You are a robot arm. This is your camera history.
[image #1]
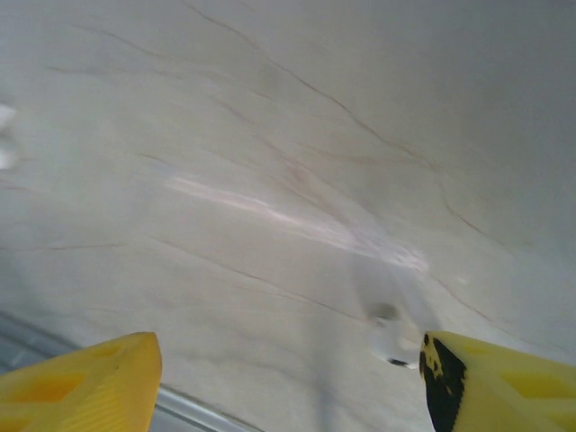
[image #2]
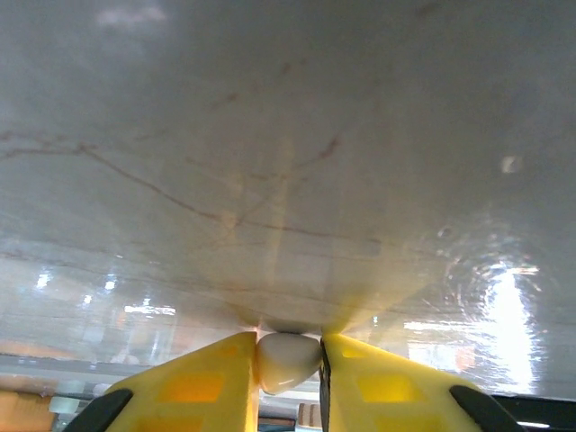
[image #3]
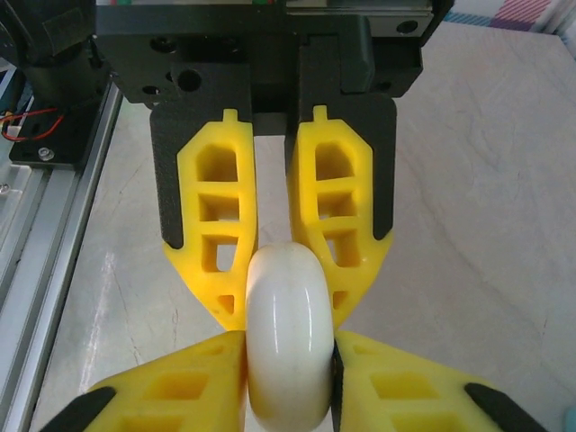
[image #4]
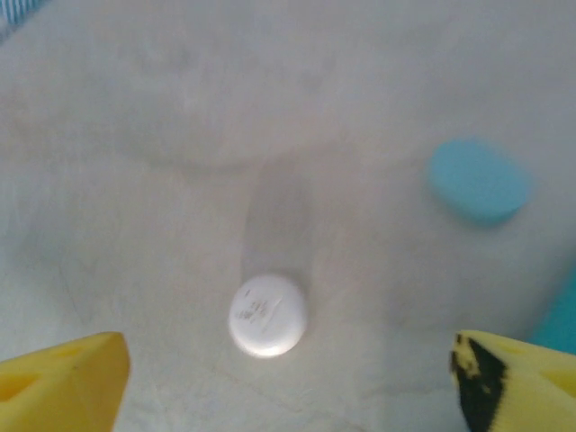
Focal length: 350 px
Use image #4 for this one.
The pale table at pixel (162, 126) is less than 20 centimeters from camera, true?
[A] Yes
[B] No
B
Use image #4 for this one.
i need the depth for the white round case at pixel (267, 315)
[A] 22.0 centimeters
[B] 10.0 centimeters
A
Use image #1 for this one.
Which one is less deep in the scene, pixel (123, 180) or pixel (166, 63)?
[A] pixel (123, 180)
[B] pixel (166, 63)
B
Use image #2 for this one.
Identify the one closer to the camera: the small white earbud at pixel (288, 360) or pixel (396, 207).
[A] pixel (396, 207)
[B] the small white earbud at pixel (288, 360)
A
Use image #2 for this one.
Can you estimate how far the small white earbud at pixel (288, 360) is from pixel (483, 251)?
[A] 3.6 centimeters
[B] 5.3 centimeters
B
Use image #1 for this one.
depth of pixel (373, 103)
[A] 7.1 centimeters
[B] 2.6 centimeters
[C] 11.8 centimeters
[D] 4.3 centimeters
C
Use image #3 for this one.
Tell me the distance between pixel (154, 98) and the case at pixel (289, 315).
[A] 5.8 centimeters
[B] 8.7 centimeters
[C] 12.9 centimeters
B
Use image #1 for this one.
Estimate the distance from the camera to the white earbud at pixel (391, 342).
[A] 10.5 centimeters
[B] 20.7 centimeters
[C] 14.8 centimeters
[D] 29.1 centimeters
C
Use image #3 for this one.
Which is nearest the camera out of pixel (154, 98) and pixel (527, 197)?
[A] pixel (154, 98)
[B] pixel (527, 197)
A
